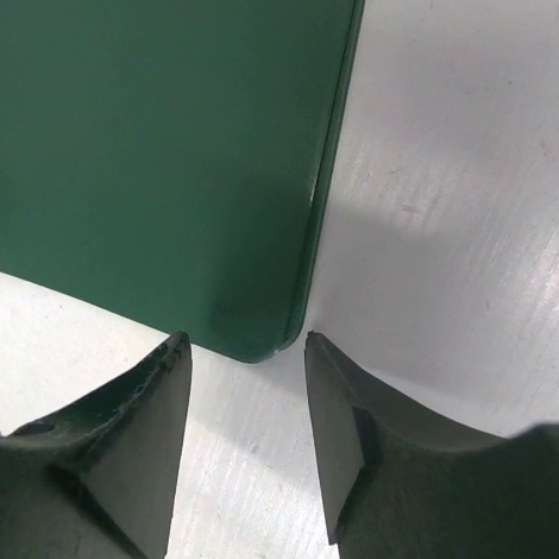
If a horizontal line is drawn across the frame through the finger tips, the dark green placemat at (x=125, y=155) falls above it.
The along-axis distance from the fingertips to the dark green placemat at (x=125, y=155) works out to 6.4 cm.
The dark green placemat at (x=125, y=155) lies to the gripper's left.
